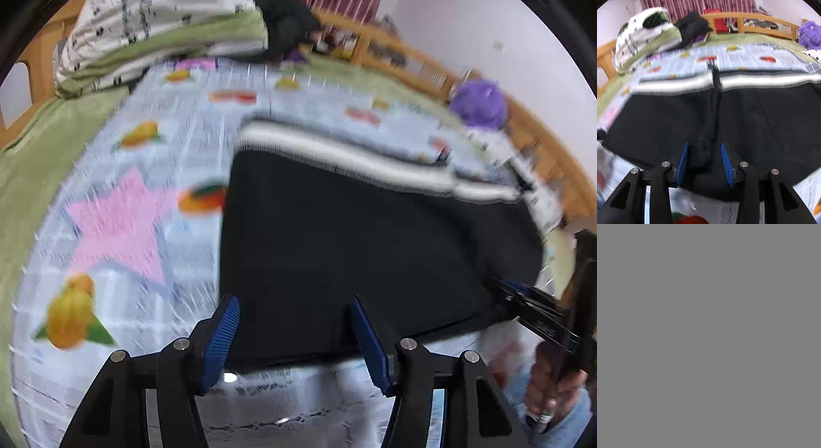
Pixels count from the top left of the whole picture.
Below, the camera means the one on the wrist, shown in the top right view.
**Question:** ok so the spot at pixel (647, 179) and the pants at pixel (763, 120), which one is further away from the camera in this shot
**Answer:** The pants at pixel (763, 120)

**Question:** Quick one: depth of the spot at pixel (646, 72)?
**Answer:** 0.441m

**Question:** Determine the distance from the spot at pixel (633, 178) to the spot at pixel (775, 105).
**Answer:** 0.229m

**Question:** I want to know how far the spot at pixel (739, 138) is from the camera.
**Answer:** 0.146m

